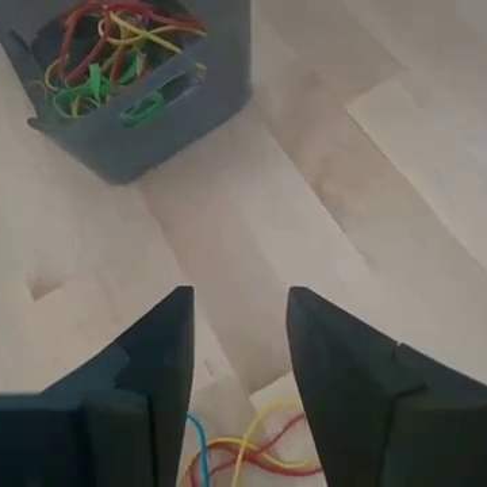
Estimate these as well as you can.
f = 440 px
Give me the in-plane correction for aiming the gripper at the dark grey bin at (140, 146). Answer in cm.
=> 4.4 cm left, 1.6 cm up.
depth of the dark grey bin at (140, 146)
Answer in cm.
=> 26.7 cm.
